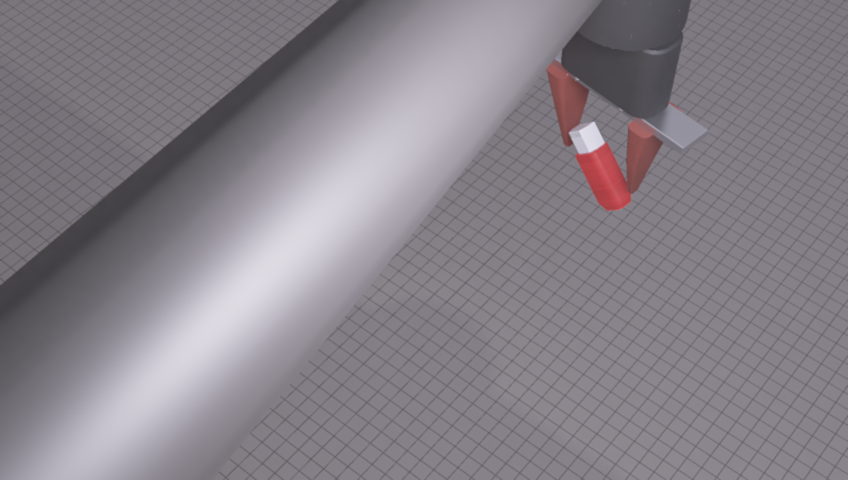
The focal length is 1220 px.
Going straight from the plug seen at (600, 167) to point (813, 62) covers 1481 millimetres.
Going straight from point (338, 234) to point (377, 129) covers 35 millimetres.
Going straight from point (518, 113) to point (627, 24) covers 1388 millimetres.
Going straight from point (143, 460) to point (731, 95) covers 1907 millimetres.
